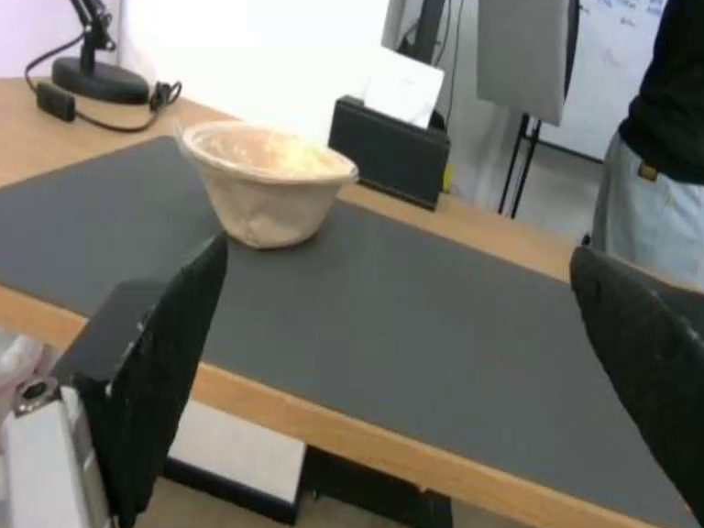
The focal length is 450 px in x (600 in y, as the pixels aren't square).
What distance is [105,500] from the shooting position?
0.265ft

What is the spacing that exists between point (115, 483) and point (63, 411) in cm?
1.5

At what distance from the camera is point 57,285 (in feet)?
1.002

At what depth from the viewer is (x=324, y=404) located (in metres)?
0.294

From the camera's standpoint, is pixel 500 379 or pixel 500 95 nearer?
pixel 500 379

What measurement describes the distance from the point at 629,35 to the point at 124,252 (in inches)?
115.26

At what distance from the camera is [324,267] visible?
0.452m

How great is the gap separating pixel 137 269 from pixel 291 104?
1.988 ft

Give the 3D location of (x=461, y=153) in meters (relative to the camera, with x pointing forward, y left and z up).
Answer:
(3.219, -0.799, 0.603)

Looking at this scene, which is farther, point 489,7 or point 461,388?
point 489,7

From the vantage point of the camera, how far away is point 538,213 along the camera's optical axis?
3.108 meters

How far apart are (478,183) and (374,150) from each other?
2.700 meters

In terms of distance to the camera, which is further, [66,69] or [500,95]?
[500,95]

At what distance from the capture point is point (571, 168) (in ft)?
9.832

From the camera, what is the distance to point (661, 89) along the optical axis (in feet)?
4.086

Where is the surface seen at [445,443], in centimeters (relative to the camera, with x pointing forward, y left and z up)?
(29.7, -6.3, -9.0)

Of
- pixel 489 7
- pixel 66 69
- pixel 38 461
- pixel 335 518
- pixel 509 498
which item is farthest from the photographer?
pixel 489 7

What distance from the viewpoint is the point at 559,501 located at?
0.942 ft

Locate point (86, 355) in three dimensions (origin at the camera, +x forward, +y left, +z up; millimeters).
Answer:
(82, 48, -12)

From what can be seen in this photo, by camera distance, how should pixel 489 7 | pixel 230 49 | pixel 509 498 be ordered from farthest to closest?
pixel 489 7, pixel 230 49, pixel 509 498

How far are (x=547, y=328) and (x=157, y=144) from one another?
0.515 meters

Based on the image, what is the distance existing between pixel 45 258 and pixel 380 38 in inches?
26.56

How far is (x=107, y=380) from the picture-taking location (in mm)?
77
